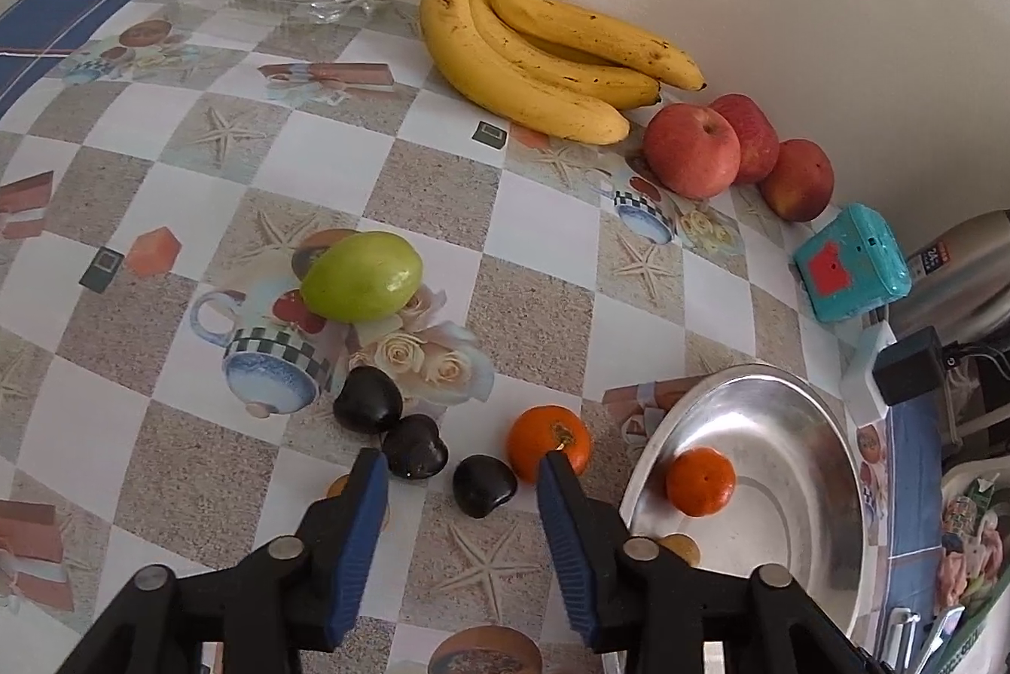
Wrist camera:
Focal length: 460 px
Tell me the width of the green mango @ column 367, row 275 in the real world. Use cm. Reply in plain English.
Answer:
The green mango @ column 367, row 275 is roughly 3.7 cm across.
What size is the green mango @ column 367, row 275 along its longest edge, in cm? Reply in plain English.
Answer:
The physical length of the green mango @ column 367, row 275 comes to roughly 5.3 cm.
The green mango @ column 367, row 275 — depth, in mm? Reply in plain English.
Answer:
In camera coordinates, the green mango @ column 367, row 275 has a depth of 188 mm.
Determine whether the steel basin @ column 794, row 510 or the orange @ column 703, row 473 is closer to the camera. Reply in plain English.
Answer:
In the comparison between the steel basin @ column 794, row 510 and the orange @ column 703, row 473, the closer to the camera is the orange.
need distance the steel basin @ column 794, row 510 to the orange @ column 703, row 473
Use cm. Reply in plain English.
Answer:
A string stretched from the steel basin @ column 794, row 510 to the orange @ column 703, row 473 would measure 12.4 cm.
